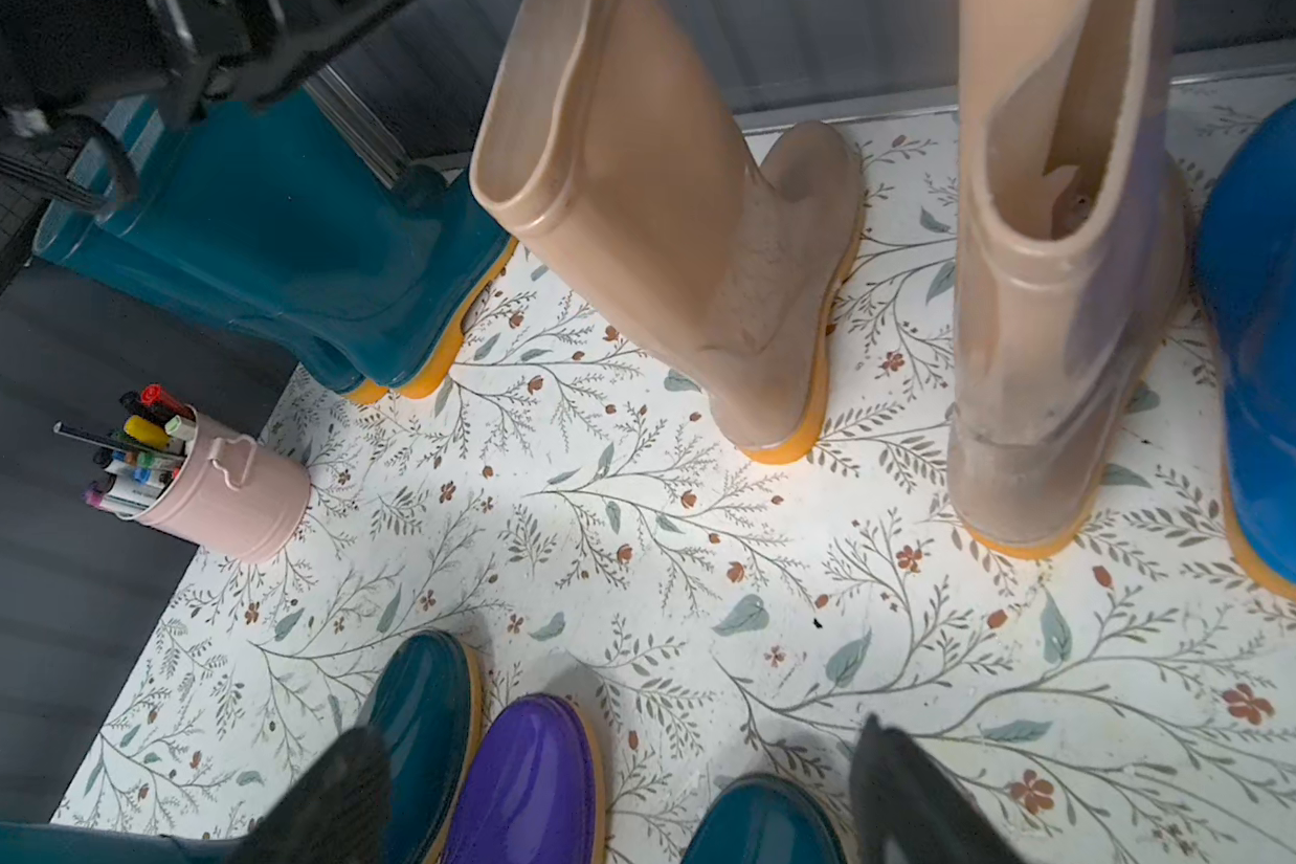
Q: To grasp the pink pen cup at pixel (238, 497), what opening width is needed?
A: 10 cm
